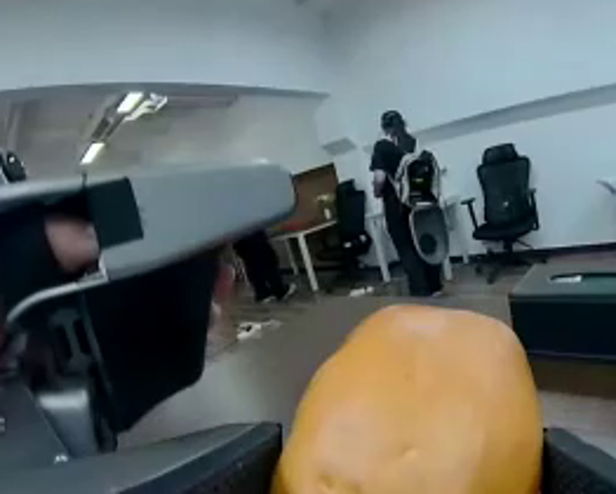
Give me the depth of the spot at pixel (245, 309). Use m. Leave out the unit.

4.40

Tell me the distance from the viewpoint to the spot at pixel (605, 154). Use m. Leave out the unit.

2.45

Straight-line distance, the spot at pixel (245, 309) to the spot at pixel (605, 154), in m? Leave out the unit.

4.26

